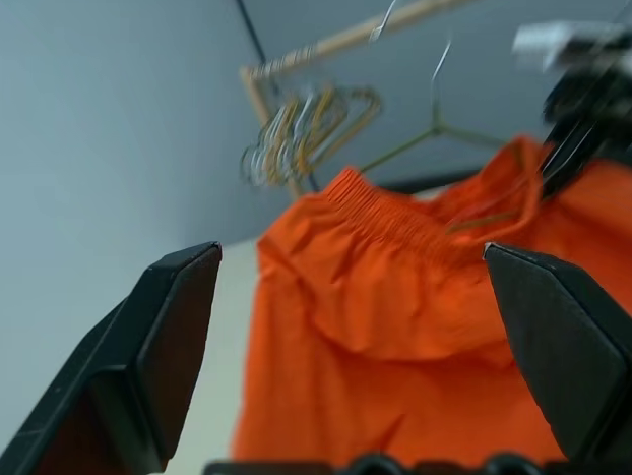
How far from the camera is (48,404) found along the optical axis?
0.057 meters

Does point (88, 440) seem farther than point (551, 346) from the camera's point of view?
No

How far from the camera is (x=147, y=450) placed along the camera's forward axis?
6.9 centimetres

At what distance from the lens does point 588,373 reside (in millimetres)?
69

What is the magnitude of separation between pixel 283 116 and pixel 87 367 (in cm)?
70.4

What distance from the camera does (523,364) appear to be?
91mm

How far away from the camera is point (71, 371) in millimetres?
61

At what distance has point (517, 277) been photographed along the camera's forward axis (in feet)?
0.304

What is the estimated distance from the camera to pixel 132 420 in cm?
6.5

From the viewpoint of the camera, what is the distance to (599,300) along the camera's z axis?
7.2cm

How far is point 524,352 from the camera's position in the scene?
9.1 cm

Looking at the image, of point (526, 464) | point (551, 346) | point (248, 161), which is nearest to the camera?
point (526, 464)

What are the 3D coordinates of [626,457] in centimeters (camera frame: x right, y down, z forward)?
(4.9, 3.5, 6.3)

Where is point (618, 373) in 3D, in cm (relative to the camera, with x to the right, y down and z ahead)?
(4.7, 2.1, 6.2)

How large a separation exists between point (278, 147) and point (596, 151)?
49.7 cm

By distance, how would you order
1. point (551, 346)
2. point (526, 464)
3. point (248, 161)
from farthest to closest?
point (248, 161) → point (551, 346) → point (526, 464)

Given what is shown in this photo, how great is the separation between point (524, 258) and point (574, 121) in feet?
0.762

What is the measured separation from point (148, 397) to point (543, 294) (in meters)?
0.077

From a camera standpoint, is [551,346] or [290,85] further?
[290,85]

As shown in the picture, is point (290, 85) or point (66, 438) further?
point (290, 85)

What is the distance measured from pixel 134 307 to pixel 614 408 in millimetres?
82

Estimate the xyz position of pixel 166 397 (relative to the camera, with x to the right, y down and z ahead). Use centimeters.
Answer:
(-2.6, 2.8, 7.0)
